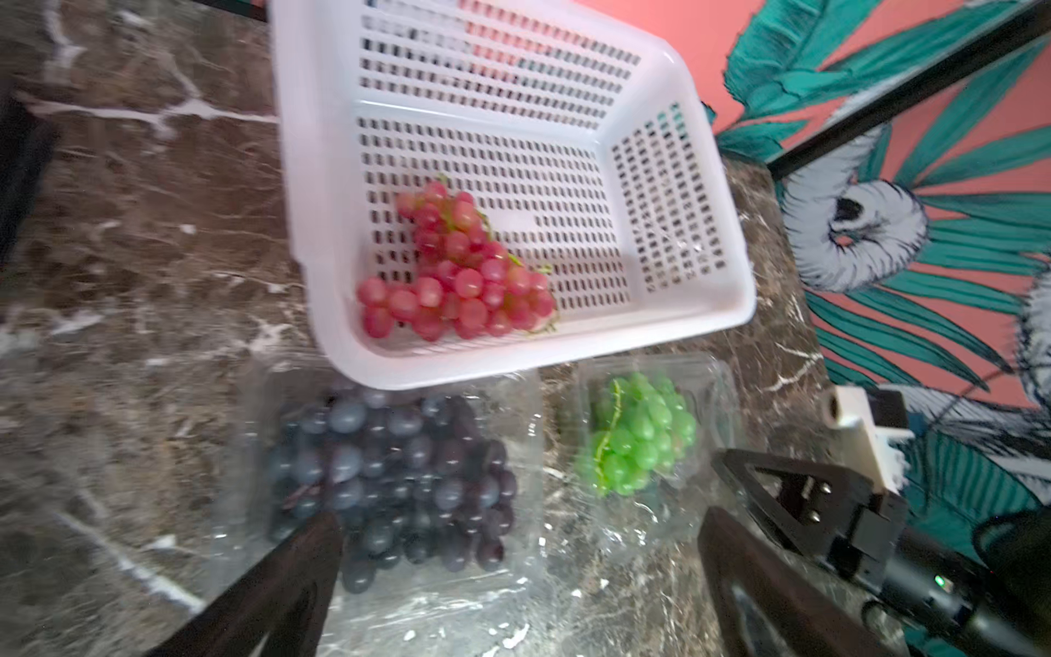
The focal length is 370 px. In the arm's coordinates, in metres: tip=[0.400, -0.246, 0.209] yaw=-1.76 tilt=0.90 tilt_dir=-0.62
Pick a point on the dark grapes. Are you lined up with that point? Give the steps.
Dark grapes: pixel (393, 471)
Where the gripper would land if lowered vertically: (407, 486)
Error right in the image: about -0.010 m
Error up in the image: about 0.008 m
Image right, in the arm's axes = (cos(yaw), sin(yaw)) = (cos(-1.76), sin(-1.76)) = (-0.188, -0.982)
Image up, in the arm's axes = (-sin(yaw), cos(yaw)) = (0.982, -0.188)
Move = error right * image right + error up * image up = -0.010 * (-0.188, -0.982) + 0.008 * (0.982, -0.188) = (0.010, 0.008) m
Target = tip + move = (0.400, -0.246) + (0.010, 0.008) = (0.410, -0.238) m
Length of the move = sqrt(0.010^2 + 0.008^2) = 0.013 m
Lined up (within 0.02 m)? 0.013 < 0.02, so yes
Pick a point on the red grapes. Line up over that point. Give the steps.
Red grapes: pixel (460, 272)
Where the gripper would land if lowered vertically: (407, 486)
Error right in the image: about 0.020 m
Error up in the image: about 0.122 m
Image right, in the arm's axes = (cos(yaw), sin(yaw)) = (cos(-1.76), sin(-1.76)) = (-0.188, -0.982)
Image up, in the arm's axes = (-sin(yaw), cos(yaw)) = (0.982, -0.188)
Move = error right * image right + error up * image up = 0.020 * (-0.188, -0.982) + 0.122 * (0.982, -0.188) = (0.116, -0.043) m
Target = tip + move = (0.400, -0.246) + (0.116, -0.043) = (0.516, -0.289) m
Length of the move = sqrt(0.116^2 + (-0.043)^2) = 0.124 m
Lined up to begin with (within 0.02 m)? 0.124 >= 0.02, so no
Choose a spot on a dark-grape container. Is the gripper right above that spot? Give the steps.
Dark-grape container: pixel (530, 433)
Where the gripper would land if lowered vertically: (407, 486)
Error right in the image: about 0.111 m
Error up in the image: about 0.030 m
Image right, in the arm's axes = (cos(yaw), sin(yaw)) = (cos(-1.76), sin(-1.76)) = (-0.188, -0.982)
Image up, in the arm's axes = (-sin(yaw), cos(yaw)) = (0.982, -0.188)
Move = error right * image right + error up * image up = 0.111 * (-0.188, -0.982) + 0.030 * (0.982, -0.188) = (0.009, -0.115) m
Target = tip + move = (0.400, -0.246) + (0.009, -0.115) = (0.409, -0.361) m
Length of the move = sqrt(0.009^2 + (-0.115)^2) = 0.115 m
Lined up (within 0.02 m)? 0.115 >= 0.02, so no
